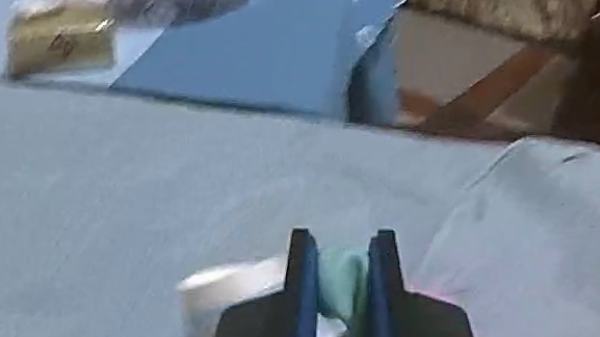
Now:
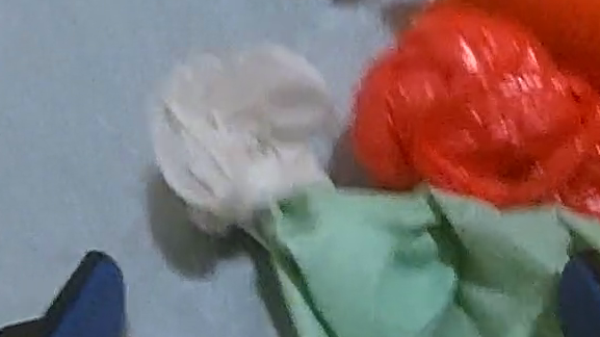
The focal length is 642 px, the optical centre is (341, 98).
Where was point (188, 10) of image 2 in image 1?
out of view
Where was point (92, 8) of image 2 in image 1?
out of view
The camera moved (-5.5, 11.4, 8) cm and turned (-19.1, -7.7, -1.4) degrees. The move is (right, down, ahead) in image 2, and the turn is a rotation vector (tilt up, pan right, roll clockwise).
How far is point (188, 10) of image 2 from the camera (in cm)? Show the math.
Same point in image 1: out of view, so can't triangulate
Estimated depth ≈ 22.1 cm
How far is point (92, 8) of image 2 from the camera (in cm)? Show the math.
Same point in image 1: out of view, so can't triangulate
Estimated depth ≈ 22.4 cm
